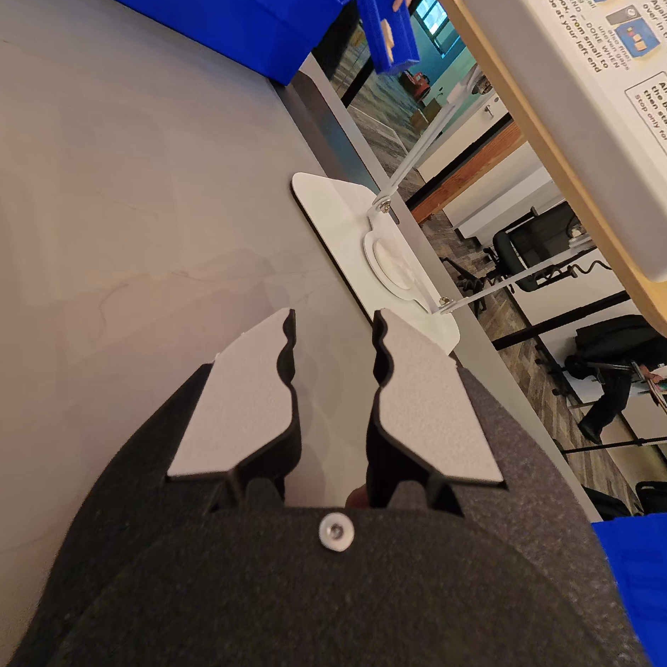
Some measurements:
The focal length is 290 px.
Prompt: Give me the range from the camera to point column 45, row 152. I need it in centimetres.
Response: 13.4 cm

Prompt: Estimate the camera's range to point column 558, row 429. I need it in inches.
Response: 113.4 in

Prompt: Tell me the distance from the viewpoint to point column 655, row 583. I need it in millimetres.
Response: 213 mm

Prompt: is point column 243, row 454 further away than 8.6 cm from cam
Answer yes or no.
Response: no

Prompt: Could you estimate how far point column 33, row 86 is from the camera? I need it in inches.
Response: 5.7 in

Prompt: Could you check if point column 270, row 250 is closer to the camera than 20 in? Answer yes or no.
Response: yes

